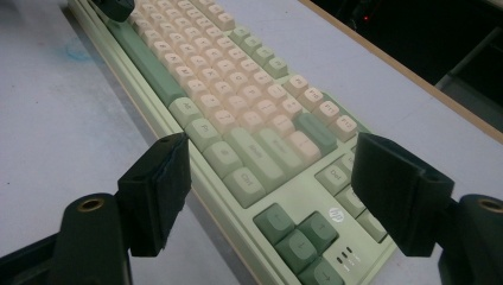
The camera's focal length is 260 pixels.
- Judging from the image, how far is the keyboard at 214,88 from the Ctrl key at 241,182? (Unit: metres) Number only.
= 0.087
- What's the grasp width for the Ctrl key at 241,182? (Unit: metres) Number only.
= 0.017
- For the keyboard at 214,88 and the Ctrl key at 241,182, whose distance to the camera is larger?
= keyboard
